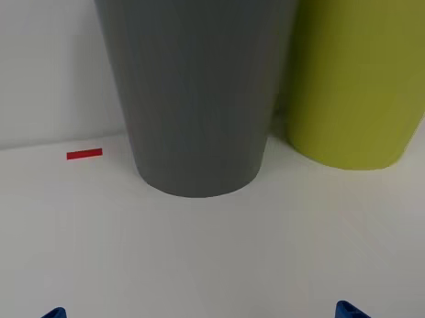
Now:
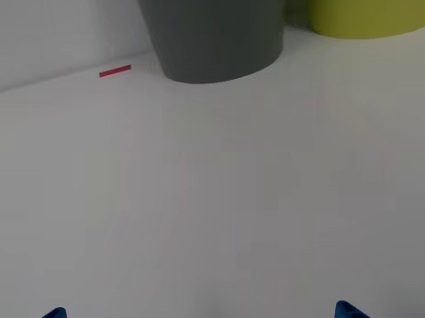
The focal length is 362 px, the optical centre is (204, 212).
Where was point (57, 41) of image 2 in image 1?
[23, 113]
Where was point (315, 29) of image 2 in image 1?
[292, 145]
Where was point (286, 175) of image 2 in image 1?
out of view
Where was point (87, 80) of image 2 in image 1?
[52, 160]
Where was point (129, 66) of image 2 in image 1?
[100, 151]
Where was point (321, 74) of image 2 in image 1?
[299, 210]
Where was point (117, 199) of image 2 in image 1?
out of view
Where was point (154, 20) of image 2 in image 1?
[137, 131]
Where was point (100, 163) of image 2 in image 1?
[62, 298]
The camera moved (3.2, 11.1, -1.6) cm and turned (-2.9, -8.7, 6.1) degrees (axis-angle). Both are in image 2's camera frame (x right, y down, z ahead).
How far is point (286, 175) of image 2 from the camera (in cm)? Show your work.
Match in image 1: out of view, so can't triangulate
Depth by eye ≈ 26.9 cm
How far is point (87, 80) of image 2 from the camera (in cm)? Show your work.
Match in image 1: (52, 160)
Lens distortion: small
With the camera's turn undone = (52, 160) rotated by (2.9, 8.7, -6.1) degrees = (107, 157)
Parallax in y = 157 − 80 = 77 px
Pixels from centre = 157 − 212 = -55 px
Depth = (focal length × move down − pixels from centre × move ahead) ÷ parallax = (362 × 11.1 − (-55) × (-1.6)) ÷ 77 = (4018.2 − 88) ÷ 77 = 3930.2 ÷ 77 = 51.0 cm
